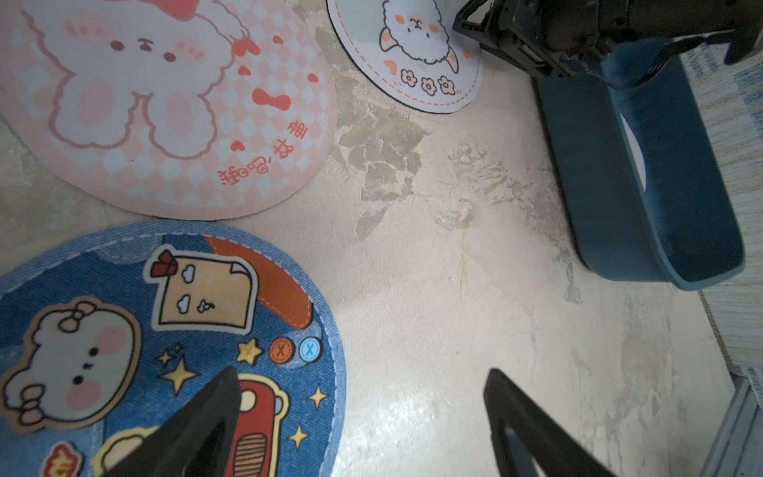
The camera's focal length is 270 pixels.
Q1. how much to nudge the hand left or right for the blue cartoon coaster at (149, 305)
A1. 109 millimeters left

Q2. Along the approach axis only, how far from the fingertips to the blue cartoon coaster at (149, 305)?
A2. 41 millimeters

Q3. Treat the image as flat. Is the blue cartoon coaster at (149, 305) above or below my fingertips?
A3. above

